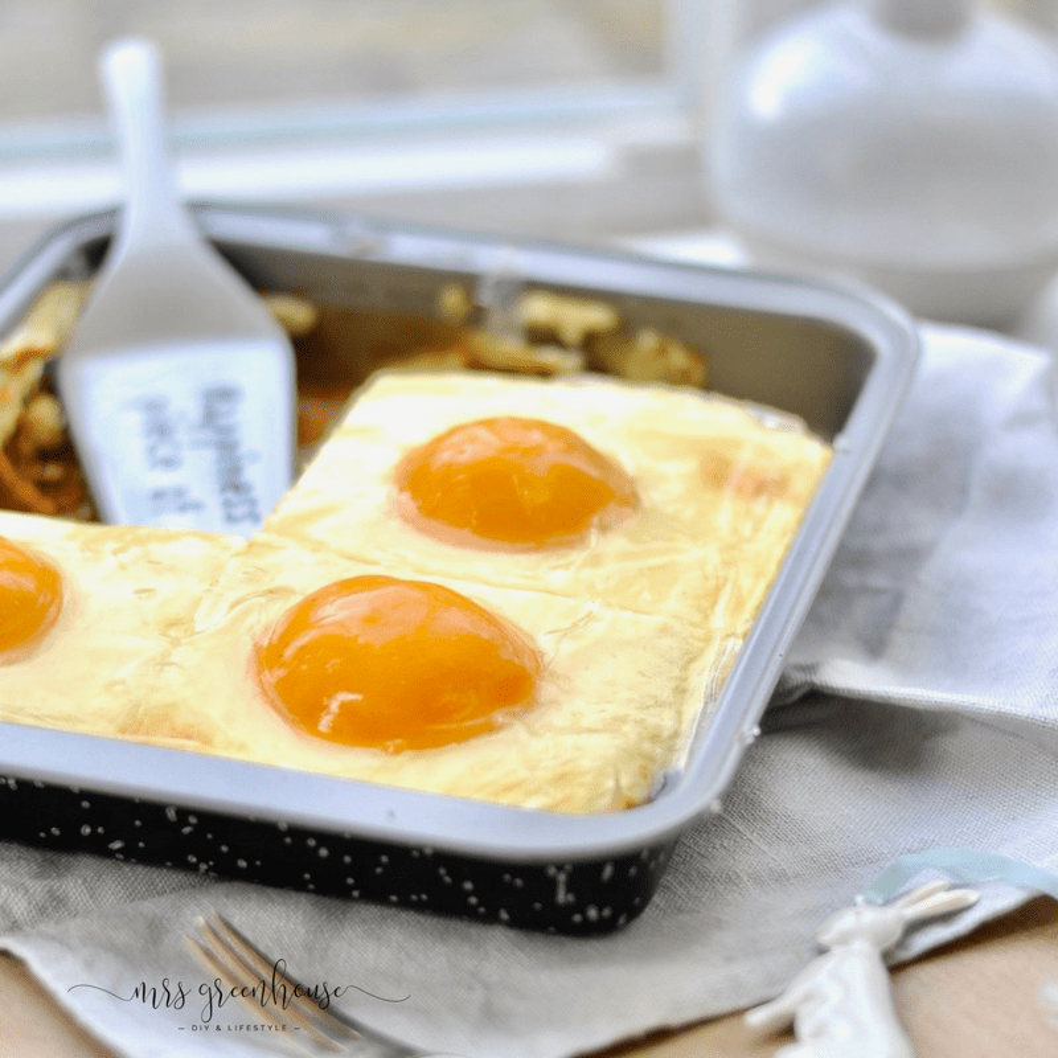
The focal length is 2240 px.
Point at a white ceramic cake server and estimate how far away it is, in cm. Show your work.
Position in the image: (175, 349)
Edge pixels: (123, 40), (203, 528)
Size in the image = √((203 - 123)² + (528 - 40)²) = 495 px
Real size ≈ 16.0 cm
Distance from the camera = focal length × real size / size in the image = 2240 × 16.0 / 495 = 72.4 cm
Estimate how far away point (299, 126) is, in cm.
91.7
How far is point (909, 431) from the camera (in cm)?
71.1
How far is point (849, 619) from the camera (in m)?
0.647
